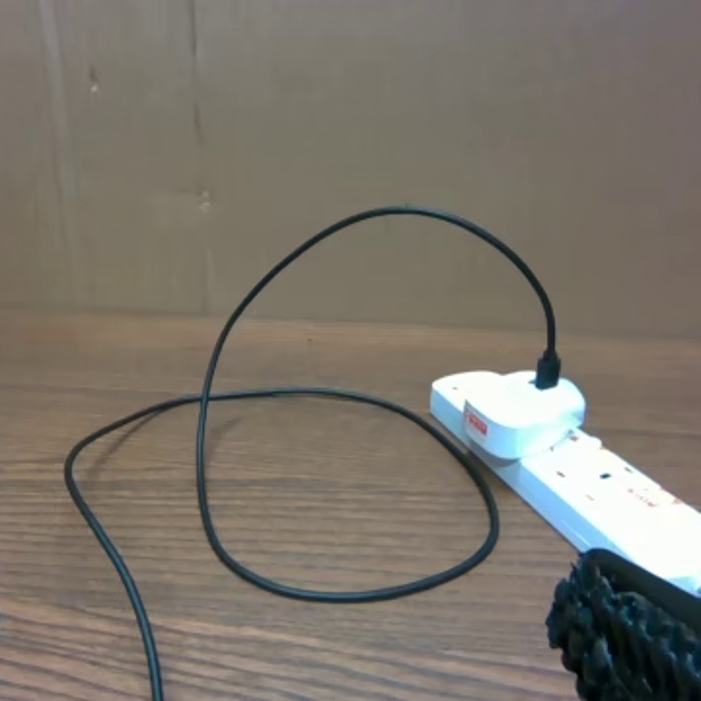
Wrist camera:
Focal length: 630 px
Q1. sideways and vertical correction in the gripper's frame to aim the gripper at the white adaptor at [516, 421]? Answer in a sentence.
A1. To center the white adaptor at [516, 421] on the tool axis, the gripper moves 14.5 centimetres right and 12.2 centimetres down.

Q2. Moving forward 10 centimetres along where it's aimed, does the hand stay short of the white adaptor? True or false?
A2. true

